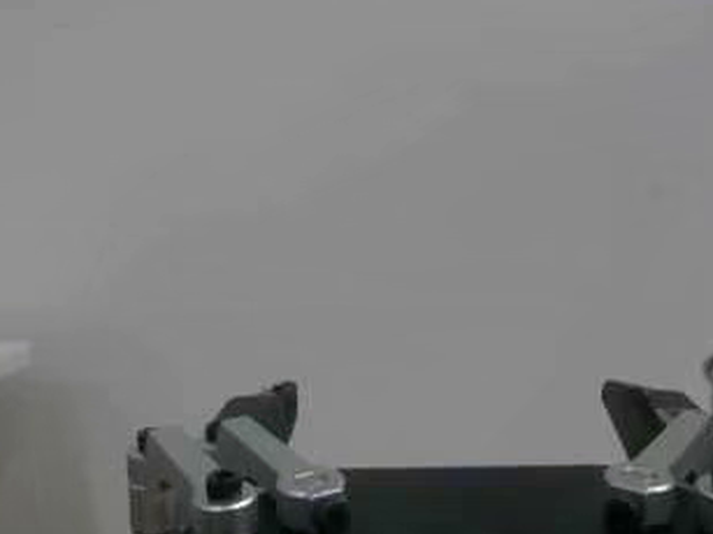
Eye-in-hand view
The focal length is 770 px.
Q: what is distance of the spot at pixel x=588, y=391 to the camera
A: 65.5 centimeters
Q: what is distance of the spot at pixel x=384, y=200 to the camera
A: 64.8 centimeters
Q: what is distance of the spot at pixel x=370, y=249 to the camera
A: 65.3 centimeters
